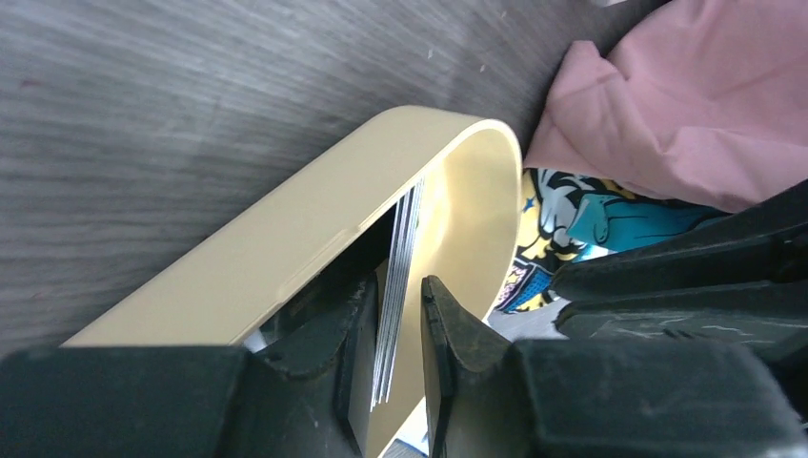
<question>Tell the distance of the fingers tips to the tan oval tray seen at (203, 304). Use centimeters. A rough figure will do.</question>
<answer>7 centimeters.</answer>
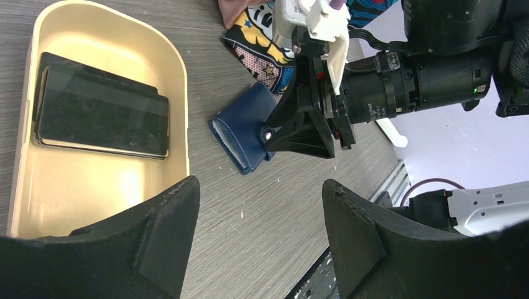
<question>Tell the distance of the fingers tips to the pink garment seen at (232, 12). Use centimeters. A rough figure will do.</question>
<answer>26 centimeters.</answer>
